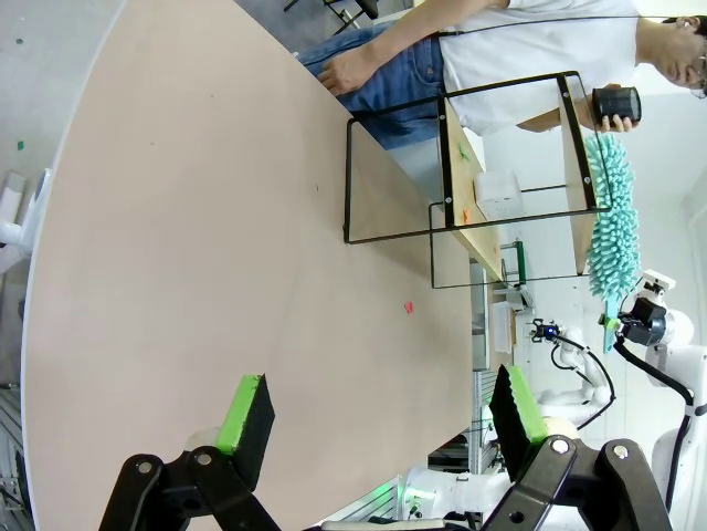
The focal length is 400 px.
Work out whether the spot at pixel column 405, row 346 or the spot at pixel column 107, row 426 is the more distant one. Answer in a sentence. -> Depth comparison of the spot at pixel column 405, row 346 and the spot at pixel column 107, row 426: the farther is the spot at pixel column 405, row 346.
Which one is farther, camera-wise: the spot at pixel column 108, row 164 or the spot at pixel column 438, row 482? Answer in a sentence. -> Of the spot at pixel column 108, row 164 and the spot at pixel column 438, row 482, the more distant from the viewpoint is the spot at pixel column 438, row 482.
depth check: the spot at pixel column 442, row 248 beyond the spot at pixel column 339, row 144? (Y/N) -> Y
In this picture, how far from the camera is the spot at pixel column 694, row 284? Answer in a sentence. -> The z-distance from the camera to the spot at pixel column 694, row 284 is 254.4 centimetres.
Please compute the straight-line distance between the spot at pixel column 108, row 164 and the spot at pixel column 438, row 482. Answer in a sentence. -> The 3D distance between the spot at pixel column 108, row 164 and the spot at pixel column 438, row 482 comes to 105.3 centimetres.
